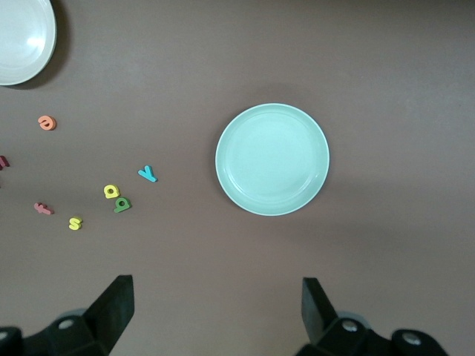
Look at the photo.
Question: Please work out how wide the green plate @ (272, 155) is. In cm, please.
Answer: Edge to edge, the green plate @ (272, 155) spans 19.9 centimeters.

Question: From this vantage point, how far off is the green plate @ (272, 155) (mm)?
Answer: From where the picture was taken, the green plate @ (272, 155) is about 519 millimeters away.

